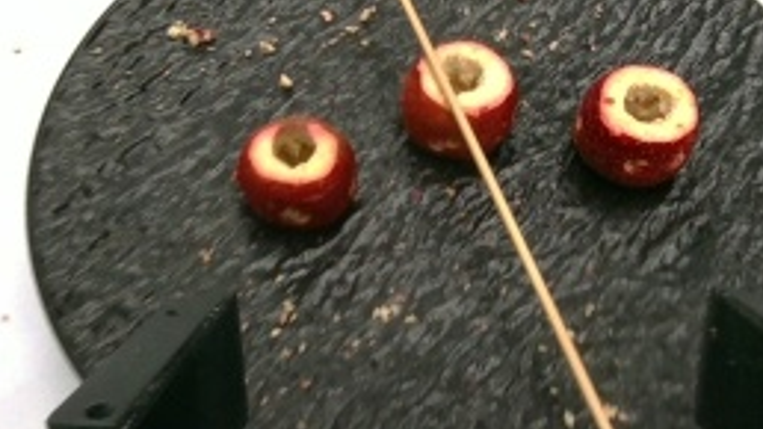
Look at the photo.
### With the gripper opened to 0.06m, will the fruit @ [637, 119] fit between the fingers?
A) No
B) Yes
B

### What's the camera depth reading for the skewer?
A) 0.136m
B) 0.233m
A

### The fruit @ [637, 119] is how far from the camera?
A) 0.166m
B) 0.103m
A

